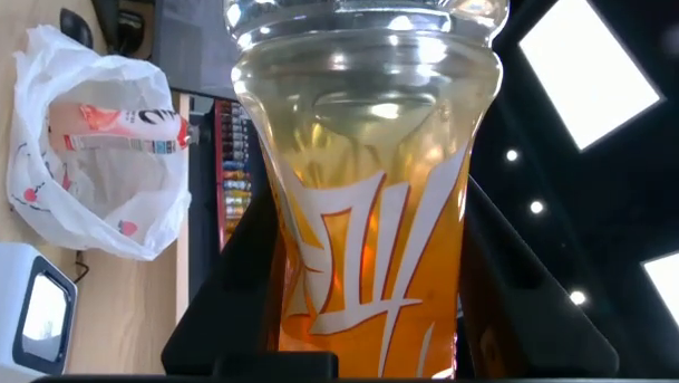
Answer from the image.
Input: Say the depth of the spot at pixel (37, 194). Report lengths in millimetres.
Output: 399 millimetres
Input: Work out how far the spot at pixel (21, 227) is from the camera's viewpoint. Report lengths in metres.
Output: 0.423 metres
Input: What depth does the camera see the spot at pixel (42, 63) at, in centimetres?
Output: 41.1 centimetres
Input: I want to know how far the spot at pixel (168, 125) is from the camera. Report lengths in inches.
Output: 21.7 inches
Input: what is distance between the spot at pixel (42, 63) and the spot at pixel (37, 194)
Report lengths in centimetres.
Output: 14.9 centimetres
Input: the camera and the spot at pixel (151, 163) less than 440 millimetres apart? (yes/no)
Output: No
